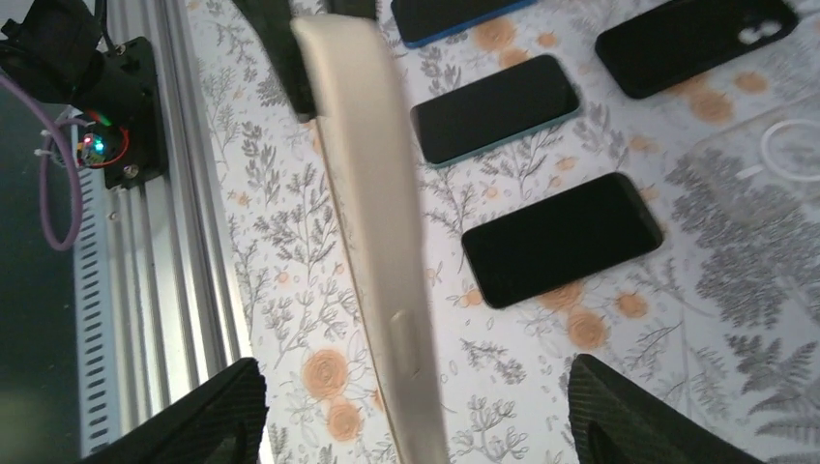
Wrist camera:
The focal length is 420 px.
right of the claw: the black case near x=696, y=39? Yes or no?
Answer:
yes
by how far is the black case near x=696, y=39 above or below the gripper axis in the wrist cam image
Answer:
2.9 inches up
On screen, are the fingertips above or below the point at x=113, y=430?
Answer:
above
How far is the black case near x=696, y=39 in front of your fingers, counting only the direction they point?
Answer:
around 13.4 inches
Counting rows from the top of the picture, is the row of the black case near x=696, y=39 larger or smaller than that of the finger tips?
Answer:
smaller
